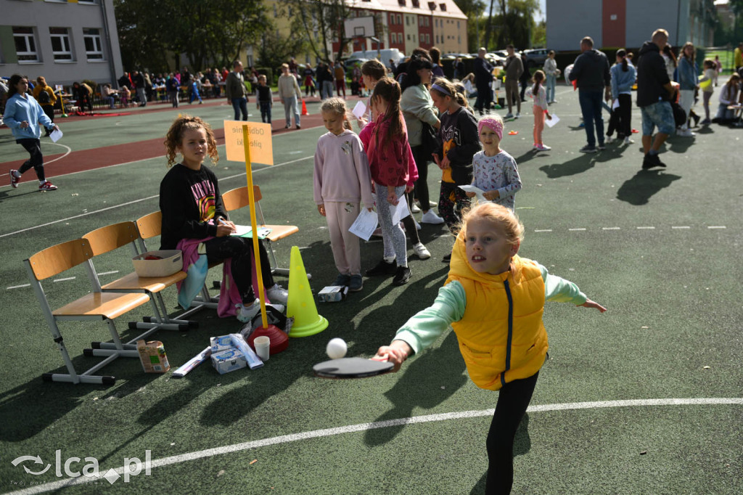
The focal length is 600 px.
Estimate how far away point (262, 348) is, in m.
5.008
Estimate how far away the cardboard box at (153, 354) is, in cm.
489.5
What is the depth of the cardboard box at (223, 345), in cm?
507.8
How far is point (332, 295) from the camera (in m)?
6.254
